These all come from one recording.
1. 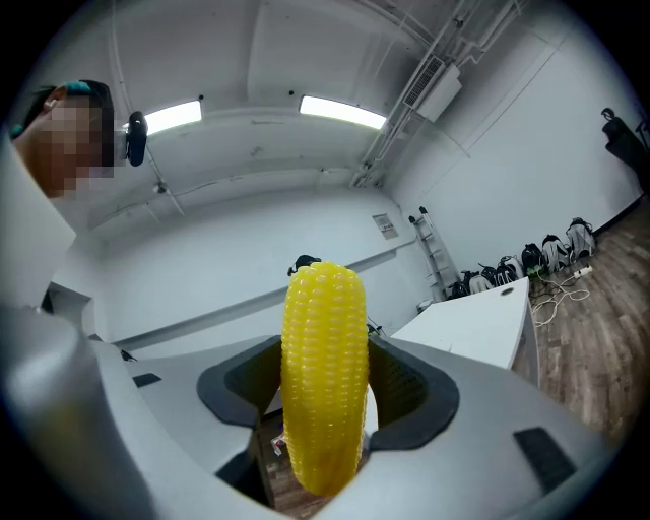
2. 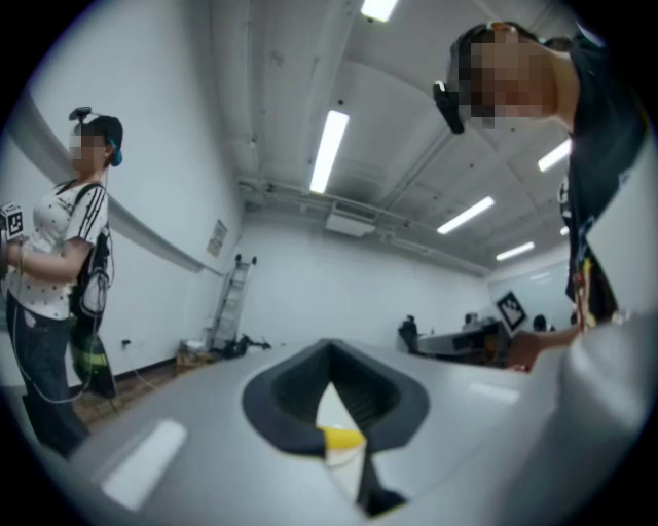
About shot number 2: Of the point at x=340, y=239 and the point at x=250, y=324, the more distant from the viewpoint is the point at x=340, y=239.
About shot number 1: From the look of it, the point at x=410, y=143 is 7.9 feet from the camera.
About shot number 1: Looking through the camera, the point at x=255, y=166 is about 6.5 feet away.
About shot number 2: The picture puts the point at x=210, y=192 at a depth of 5.6 feet.
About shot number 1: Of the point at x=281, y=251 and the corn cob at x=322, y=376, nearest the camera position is the corn cob at x=322, y=376.
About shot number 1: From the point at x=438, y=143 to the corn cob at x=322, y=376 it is 11.4 feet.
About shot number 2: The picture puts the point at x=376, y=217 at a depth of 9.6 feet.
